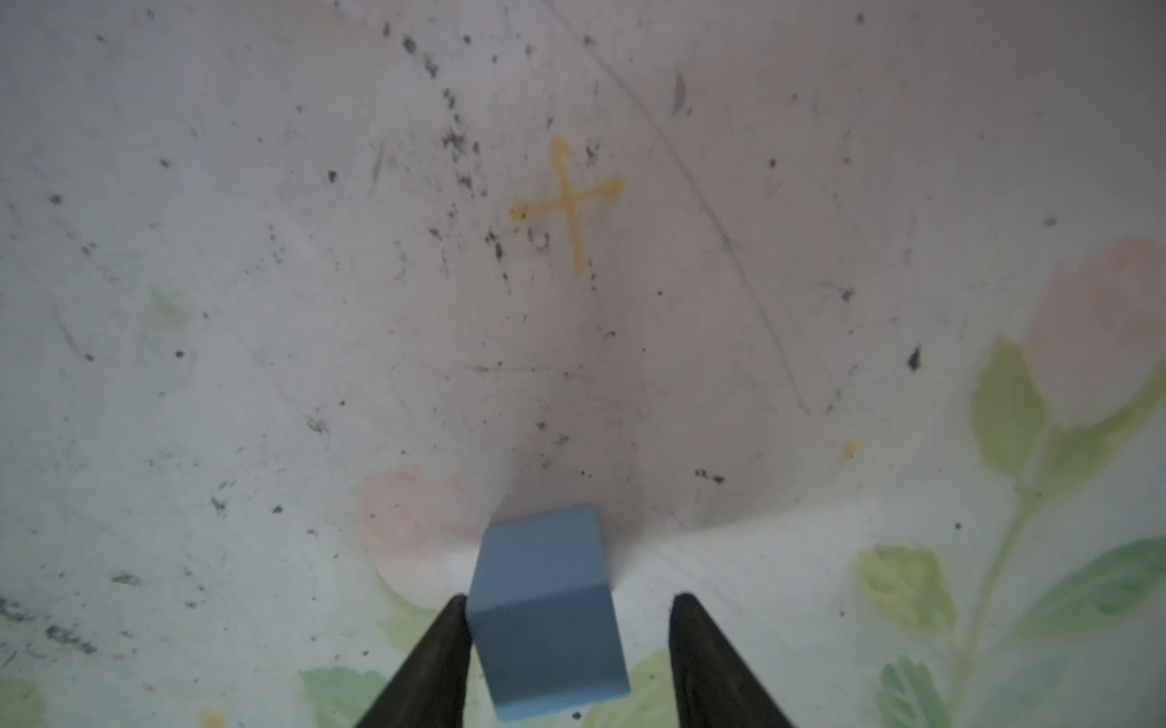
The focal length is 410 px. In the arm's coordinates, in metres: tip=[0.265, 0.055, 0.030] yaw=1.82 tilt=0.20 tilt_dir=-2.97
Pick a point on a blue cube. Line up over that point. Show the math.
Blue cube: pixel (540, 610)
Spot straight below the gripper: (566, 619)
Offset right in the picture ≈ -0.006 m
Offset up in the picture ≈ 0.010 m
Picture right, in the arm's axes = (cos(yaw), sin(yaw)) = (cos(1.82), sin(1.82)) = (-0.247, 0.969)
Picture up, in the arm's axes = (-sin(yaw), cos(yaw)) = (-0.969, -0.247)
Move = offset right × picture right + offset up × picture up = -0.006 × (-0.247, 0.969) + 0.010 × (-0.969, -0.247) = (-0.008, -0.008) m
New position = tip + move = (0.265, 0.055) + (-0.008, -0.008) = (0.257, 0.047) m
Distance to move = √((-0.008)² + (-0.008)²) = 0.011 m
Lined up already (within 0.02 m)? 0.011 < 0.02, so yes
